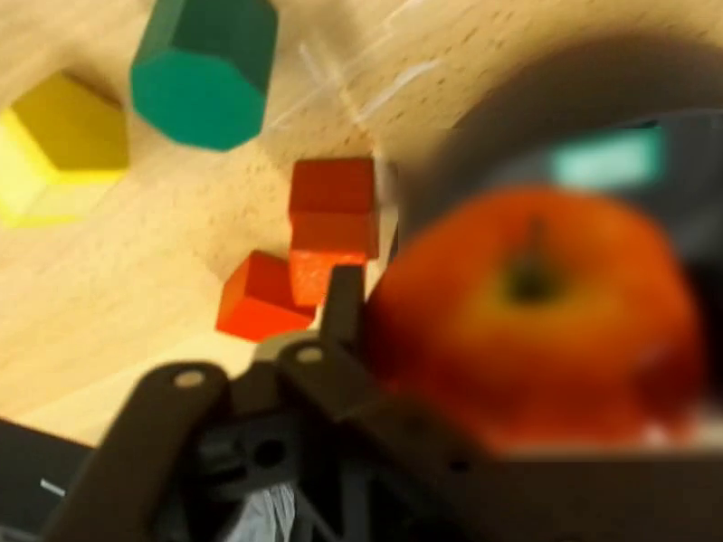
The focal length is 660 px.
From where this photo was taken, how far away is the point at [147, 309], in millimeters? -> about 372 millimeters
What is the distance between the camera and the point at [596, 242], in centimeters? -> about 13.4 centimeters
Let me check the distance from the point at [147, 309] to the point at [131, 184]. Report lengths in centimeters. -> about 10.4 centimeters
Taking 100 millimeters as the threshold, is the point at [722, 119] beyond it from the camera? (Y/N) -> Y
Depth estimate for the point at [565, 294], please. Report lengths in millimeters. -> about 128 millimeters
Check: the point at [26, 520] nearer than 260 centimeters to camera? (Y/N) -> Y
